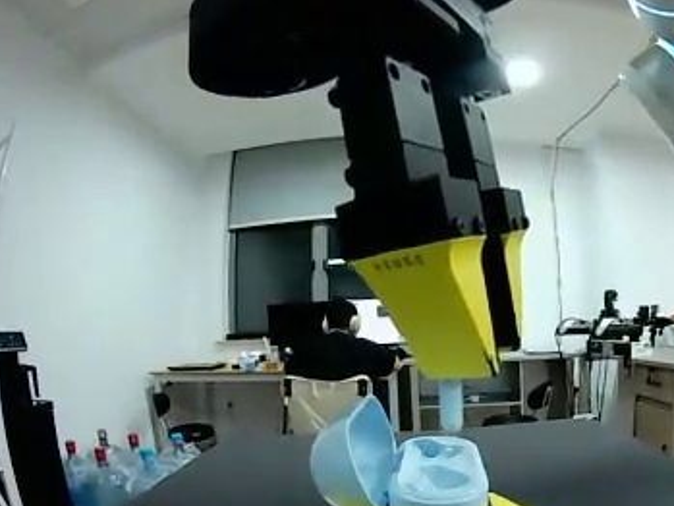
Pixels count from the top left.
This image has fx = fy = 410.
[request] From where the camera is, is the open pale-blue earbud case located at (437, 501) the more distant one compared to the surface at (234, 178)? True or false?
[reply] False
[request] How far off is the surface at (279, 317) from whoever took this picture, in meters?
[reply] The surface at (279, 317) sits about 2.568 meters away.
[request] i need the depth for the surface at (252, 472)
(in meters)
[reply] Somewhere near 0.483 meters.
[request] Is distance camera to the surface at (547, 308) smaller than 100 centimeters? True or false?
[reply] False
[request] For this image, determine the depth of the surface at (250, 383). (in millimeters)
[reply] Depth: 2788 millimeters.
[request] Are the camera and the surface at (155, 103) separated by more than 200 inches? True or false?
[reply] False
